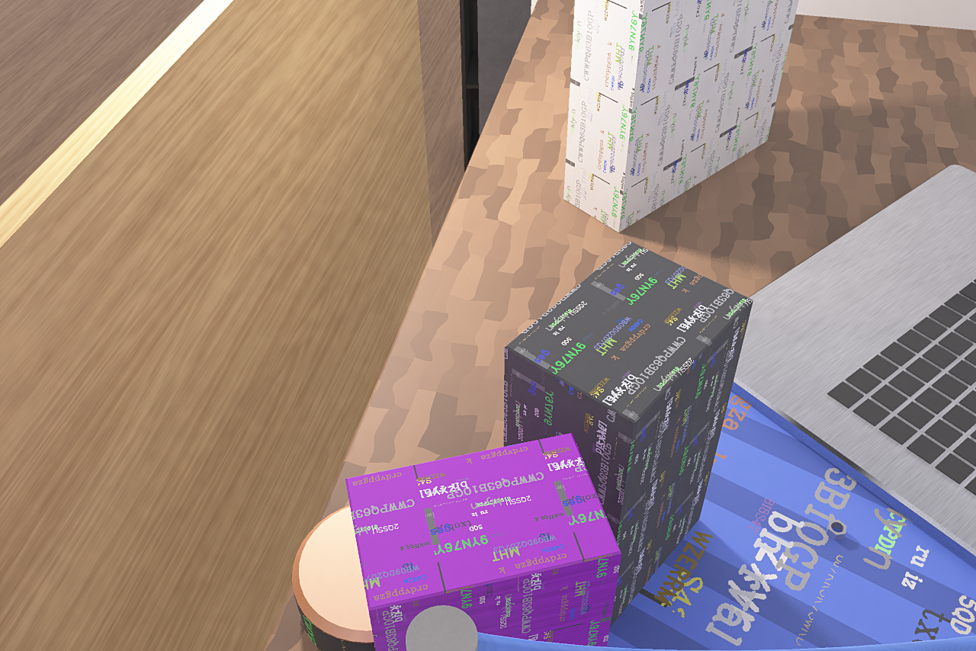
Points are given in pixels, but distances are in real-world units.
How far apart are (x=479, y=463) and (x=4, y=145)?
8.120ft

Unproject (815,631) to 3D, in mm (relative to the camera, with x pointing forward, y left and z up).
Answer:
(501, -171, -160)

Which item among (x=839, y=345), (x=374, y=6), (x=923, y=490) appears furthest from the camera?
(x=374, y=6)

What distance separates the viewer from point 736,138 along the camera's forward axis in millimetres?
803

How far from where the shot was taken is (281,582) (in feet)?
3.150

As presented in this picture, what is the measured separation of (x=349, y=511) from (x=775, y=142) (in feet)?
1.740

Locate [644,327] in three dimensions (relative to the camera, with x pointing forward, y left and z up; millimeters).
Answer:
(422, -69, -1)

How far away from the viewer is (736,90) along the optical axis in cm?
76.1

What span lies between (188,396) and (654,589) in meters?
0.371

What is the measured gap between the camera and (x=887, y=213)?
744 mm

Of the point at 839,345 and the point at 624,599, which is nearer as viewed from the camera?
the point at 624,599

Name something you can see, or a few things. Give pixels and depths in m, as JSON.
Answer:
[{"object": "box", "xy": [633, 395], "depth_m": 0.393}]

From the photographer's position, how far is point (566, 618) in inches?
14.47

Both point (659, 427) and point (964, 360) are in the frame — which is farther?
point (964, 360)

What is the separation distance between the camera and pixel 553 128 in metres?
0.862

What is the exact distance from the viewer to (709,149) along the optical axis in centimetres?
78.1

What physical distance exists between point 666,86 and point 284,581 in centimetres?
61.2

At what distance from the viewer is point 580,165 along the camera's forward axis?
0.746 metres
